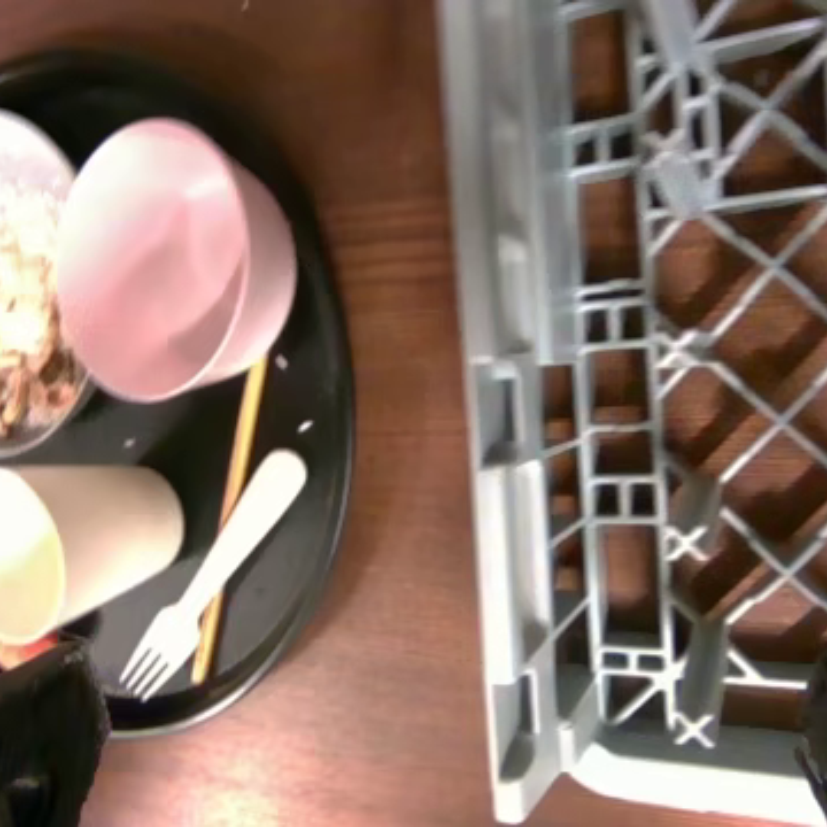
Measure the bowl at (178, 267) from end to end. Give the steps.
True size ≈ 11.8 cm
Endpoints: (126, 126), (212, 383)
Size in pixels = √((212 - 126)² + (383 - 126)²) = 271 px
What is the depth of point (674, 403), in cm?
29.3
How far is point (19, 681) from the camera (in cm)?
7.9
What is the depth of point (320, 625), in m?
0.366
